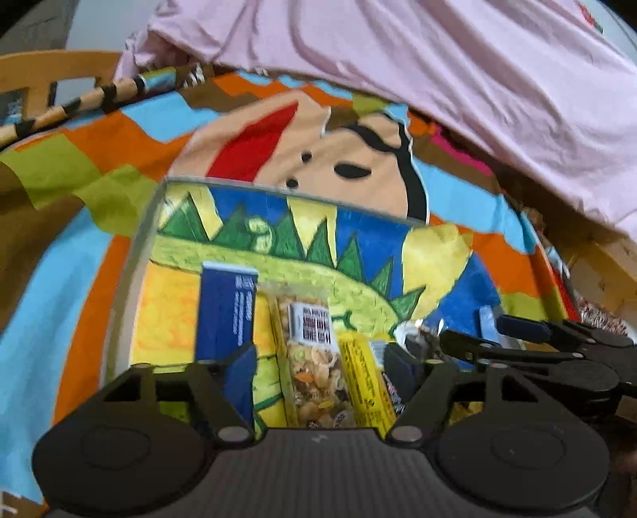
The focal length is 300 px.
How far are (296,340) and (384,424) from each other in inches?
3.18

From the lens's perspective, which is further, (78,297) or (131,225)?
(131,225)

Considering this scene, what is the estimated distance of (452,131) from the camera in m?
0.456

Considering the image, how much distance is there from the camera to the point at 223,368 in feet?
0.352

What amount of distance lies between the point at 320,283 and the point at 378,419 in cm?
12.5

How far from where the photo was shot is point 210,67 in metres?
0.462

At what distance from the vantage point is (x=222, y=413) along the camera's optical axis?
2.58 inches

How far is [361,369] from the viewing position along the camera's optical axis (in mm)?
198

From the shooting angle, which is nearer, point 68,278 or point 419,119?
point 68,278

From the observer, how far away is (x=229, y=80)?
365mm

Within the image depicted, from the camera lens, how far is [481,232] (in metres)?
0.377

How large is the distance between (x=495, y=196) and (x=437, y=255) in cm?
20.0

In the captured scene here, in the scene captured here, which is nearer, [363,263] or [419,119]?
[363,263]

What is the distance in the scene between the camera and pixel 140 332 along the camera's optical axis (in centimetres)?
16.3

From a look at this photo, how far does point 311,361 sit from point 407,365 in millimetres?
69

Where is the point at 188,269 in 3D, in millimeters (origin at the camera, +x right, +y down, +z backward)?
(-102, -5, -210)

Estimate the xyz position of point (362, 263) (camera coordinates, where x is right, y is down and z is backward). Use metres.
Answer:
(0.041, -0.013, -0.292)
